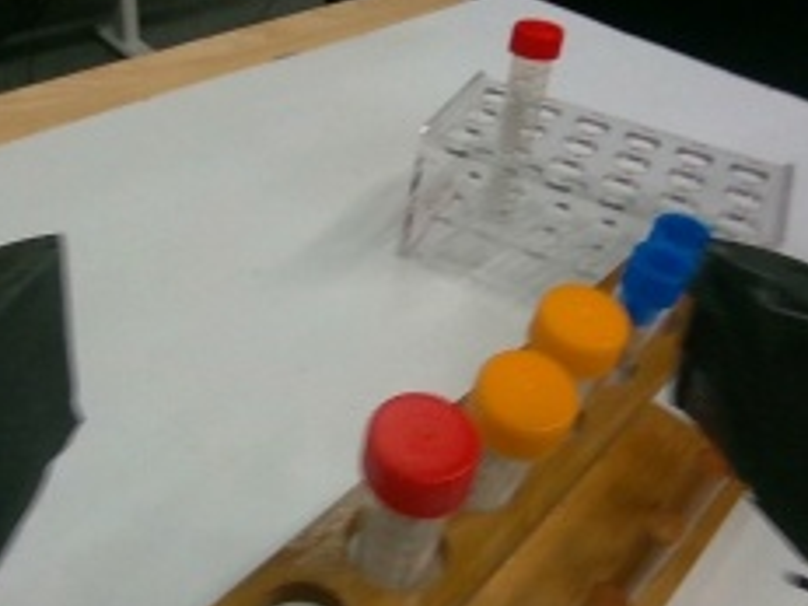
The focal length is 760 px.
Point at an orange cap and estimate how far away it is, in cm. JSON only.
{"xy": [578, 324], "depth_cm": 17.2}
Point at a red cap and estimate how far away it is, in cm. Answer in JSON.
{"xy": [421, 467], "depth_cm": 13.1}
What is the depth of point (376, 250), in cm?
39.4
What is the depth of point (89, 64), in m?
1.914
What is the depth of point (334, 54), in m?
0.583
